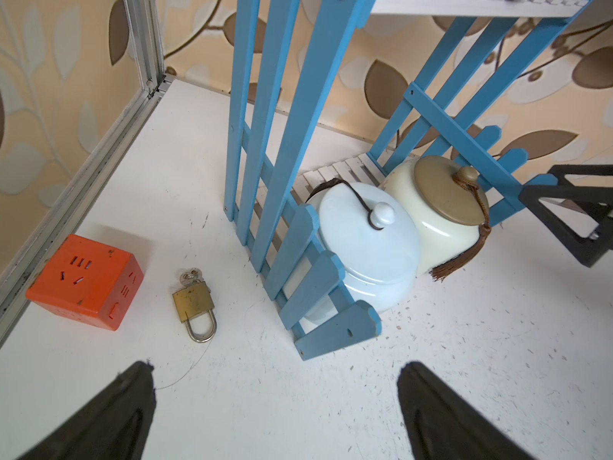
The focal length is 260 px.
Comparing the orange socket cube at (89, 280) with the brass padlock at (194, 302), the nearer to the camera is the orange socket cube.
